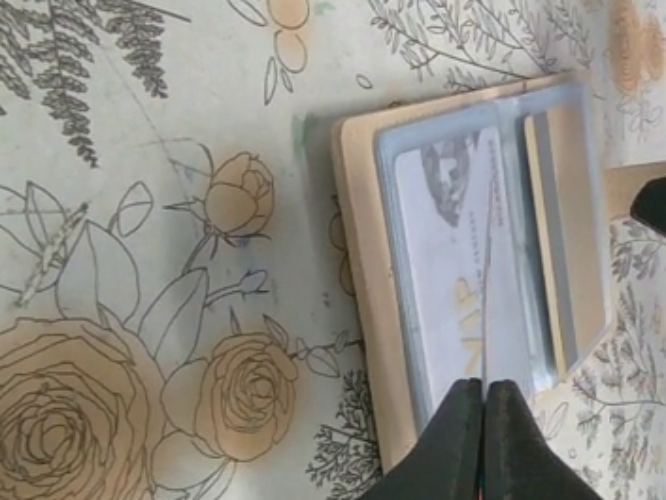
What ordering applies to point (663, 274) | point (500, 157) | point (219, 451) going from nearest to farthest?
point (219, 451), point (500, 157), point (663, 274)

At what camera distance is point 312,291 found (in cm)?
18.3

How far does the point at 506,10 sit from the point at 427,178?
8.6 cm

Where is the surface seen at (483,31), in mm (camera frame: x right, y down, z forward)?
(46, -66, 243)

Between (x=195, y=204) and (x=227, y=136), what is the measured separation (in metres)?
0.016

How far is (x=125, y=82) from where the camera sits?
149mm

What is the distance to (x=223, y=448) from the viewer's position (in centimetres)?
16.3

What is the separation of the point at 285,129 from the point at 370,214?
26 millimetres

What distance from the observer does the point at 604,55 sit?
0.320 meters

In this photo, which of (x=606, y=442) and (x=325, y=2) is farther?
(x=606, y=442)

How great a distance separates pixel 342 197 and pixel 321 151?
12 mm

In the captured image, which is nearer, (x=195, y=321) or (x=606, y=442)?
(x=195, y=321)

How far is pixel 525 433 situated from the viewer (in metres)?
0.110

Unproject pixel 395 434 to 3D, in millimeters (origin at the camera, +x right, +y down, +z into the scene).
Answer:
(15, 44, 191)

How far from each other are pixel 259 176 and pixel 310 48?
3.3 cm

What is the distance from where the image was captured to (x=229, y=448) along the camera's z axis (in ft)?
0.537

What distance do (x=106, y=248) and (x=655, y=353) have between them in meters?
0.300

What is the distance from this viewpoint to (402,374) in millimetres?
195

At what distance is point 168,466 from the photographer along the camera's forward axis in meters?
0.153

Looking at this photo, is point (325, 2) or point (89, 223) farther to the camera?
point (325, 2)

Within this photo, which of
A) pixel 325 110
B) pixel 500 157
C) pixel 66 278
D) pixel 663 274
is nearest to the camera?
pixel 66 278

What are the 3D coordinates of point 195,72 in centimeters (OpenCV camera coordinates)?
(-2.4, -3.3, 16.0)

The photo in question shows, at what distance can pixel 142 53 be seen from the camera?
0.152 metres
